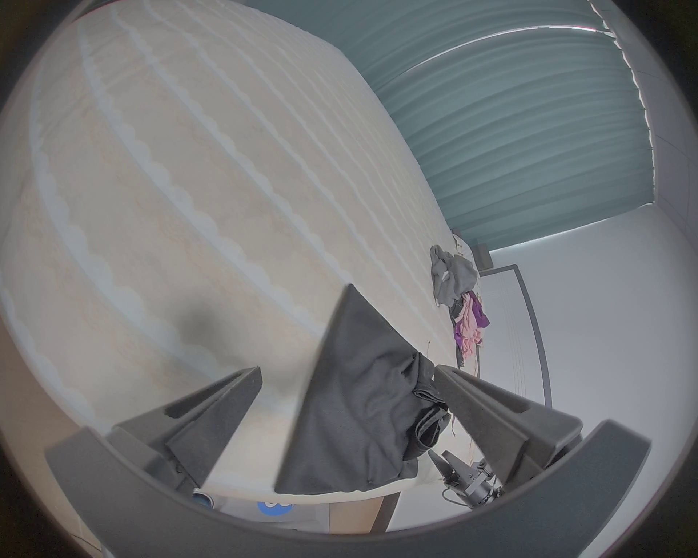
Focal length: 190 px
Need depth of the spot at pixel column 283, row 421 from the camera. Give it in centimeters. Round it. 13
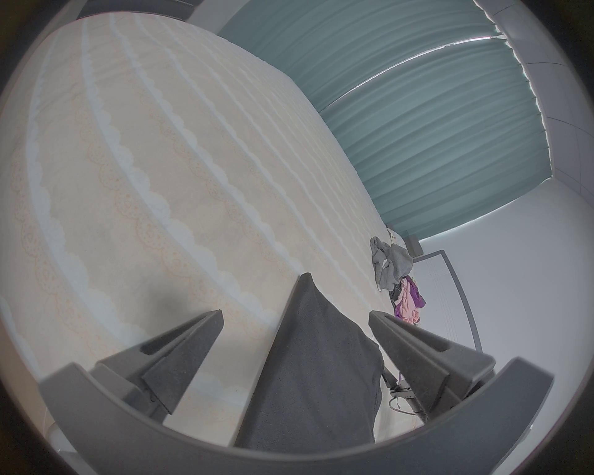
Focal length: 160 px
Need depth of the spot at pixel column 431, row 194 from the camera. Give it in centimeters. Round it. 126
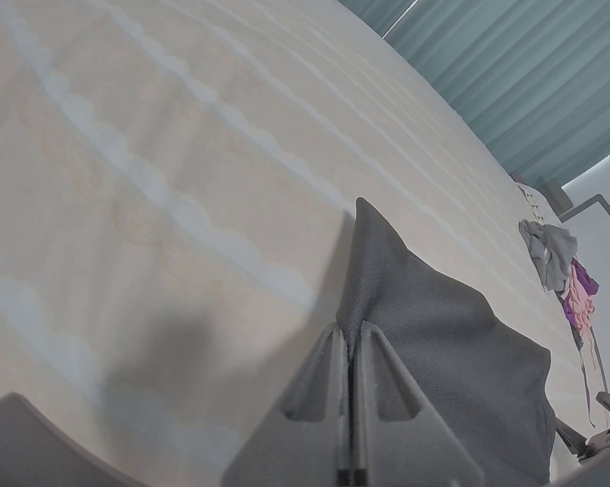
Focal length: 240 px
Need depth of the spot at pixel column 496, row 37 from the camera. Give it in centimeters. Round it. 76
